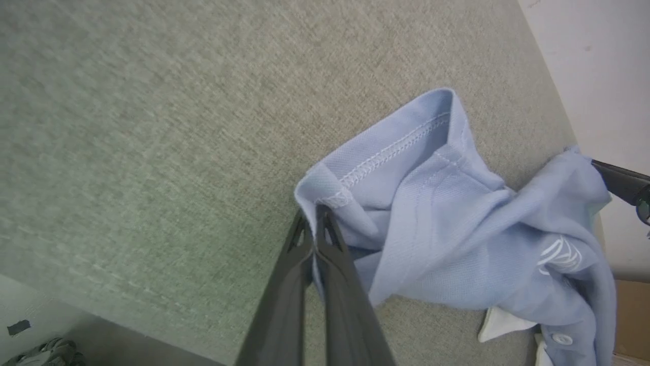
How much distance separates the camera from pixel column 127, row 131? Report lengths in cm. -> Approximately 8.5 centimeters.
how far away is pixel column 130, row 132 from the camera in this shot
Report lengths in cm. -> Roughly 8.6 centimeters.
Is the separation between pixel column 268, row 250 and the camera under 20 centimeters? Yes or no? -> yes
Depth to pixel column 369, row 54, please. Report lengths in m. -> Its depth is about 0.131 meters.
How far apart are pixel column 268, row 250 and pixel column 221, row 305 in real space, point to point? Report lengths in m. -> ~0.029 meters
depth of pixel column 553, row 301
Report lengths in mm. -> It's 144 millimeters away.
